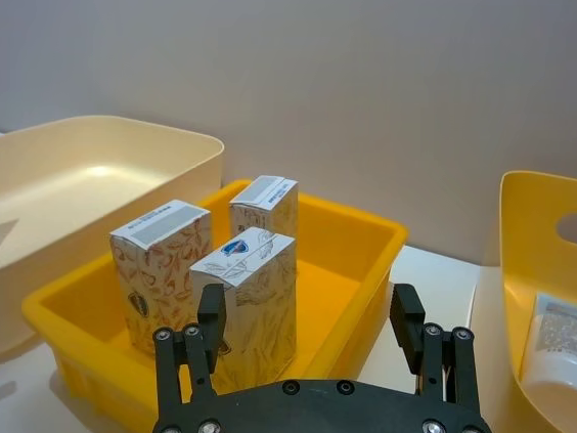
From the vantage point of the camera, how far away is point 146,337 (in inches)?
10.95

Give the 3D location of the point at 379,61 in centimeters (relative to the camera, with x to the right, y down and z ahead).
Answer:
(8.9, -15.2, 39.4)

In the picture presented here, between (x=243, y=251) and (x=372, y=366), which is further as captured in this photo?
(x=372, y=366)

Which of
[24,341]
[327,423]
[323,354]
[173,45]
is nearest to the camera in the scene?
[327,423]

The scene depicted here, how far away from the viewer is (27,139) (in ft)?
1.621

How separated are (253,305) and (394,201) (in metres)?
0.269

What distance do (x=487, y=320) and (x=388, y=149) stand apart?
0.228 m

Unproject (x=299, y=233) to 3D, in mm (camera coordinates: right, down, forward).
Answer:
(11, 17, 401)

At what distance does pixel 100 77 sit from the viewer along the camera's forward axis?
0.560m

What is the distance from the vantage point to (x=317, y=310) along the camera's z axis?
35.2 cm

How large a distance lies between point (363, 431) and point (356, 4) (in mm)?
380

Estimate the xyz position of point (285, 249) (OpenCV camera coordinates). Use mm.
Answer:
(-2, 20, 247)

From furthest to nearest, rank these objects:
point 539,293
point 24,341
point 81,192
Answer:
point 81,192 → point 539,293 → point 24,341

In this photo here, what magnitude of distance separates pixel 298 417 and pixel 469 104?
0.354 m

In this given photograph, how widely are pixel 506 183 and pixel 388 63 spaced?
0.158m

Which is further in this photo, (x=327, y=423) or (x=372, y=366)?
(x=372, y=366)

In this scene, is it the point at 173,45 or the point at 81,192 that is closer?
the point at 173,45

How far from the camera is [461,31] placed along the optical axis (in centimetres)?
35.5

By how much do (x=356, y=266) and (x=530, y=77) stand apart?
0.739 ft

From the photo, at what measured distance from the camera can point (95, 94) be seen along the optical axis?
1.899 feet

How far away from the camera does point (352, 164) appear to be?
1.484 feet

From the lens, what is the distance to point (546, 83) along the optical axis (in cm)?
34.5

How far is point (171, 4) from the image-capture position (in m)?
0.464
